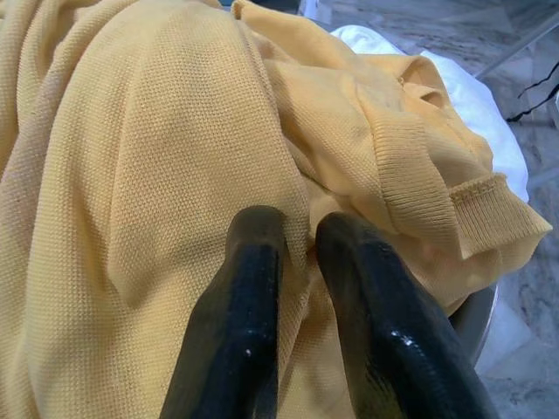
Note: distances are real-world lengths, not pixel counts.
Q1. Distance from pixel (127, 396) to pixel (46, 88)? A rough figure will do. Write numbers in words.
A1. ten centimetres

Q2. Tell me how far it is between pixel (224, 26) and pixel (94, 291). A rough figure will do. Write numbers in words.
A2. nine centimetres

Q3. How far into the scene is pixel (224, 26), counting from the camera? A rough figure will do. Write numbers in words.
A3. eleven centimetres

Q4. Give me the depth of pixel (482, 85). A rough figure will do. Write numbers in words.
A4. twenty-five centimetres

Q5. Less than 20 centimetres from the camera: is that where pixel (94, 291) is? Write 1 for yes and 0 for no.
A5. 1

Q6. Which one is deeper in the image, pixel (46, 88) or pixel (127, 396)?
A6. pixel (46, 88)

